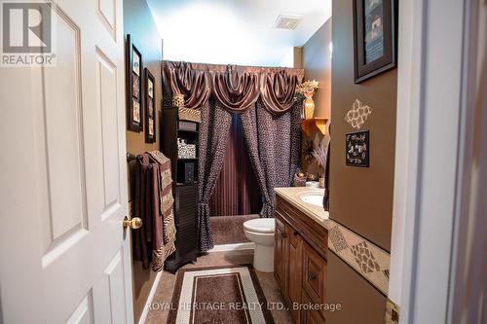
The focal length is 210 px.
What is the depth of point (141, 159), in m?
1.40
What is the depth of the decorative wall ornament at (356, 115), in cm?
73.8
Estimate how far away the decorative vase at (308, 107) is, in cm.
237.3
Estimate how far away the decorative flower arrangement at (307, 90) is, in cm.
238.3
